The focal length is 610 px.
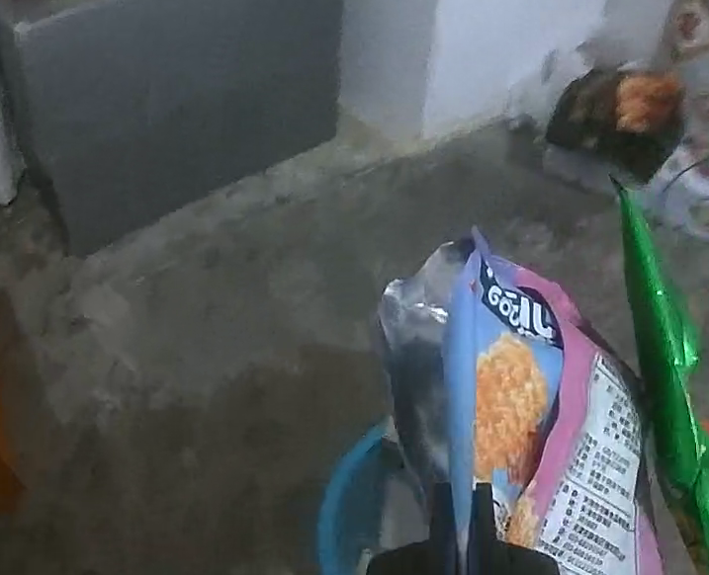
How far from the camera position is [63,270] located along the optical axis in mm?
912

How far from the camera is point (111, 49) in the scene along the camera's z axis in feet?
2.493

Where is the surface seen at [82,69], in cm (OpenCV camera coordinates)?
(-38.5, -30.5, 74.7)

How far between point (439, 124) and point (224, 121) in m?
0.443

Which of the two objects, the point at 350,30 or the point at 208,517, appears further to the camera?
the point at 350,30

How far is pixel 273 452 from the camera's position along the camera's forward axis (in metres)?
0.692

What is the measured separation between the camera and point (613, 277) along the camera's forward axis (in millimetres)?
922

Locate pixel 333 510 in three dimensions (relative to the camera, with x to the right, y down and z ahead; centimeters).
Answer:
(-1.9, 16.1, 42.4)

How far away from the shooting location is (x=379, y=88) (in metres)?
1.186

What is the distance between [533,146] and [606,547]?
1.171 meters

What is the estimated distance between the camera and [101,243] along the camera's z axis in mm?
939

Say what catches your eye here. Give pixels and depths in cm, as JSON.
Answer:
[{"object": "blue trash basket", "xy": [348, 505], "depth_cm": 44.3}, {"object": "grey cabinet", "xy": [174, 82], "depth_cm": 86.2}]

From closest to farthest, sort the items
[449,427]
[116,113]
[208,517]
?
[449,427] → [208,517] → [116,113]

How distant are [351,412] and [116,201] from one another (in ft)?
1.679

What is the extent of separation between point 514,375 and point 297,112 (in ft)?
3.264

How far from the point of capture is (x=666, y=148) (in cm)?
93.1

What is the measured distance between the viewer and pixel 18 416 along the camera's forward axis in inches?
28.05

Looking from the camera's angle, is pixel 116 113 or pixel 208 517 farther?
pixel 116 113
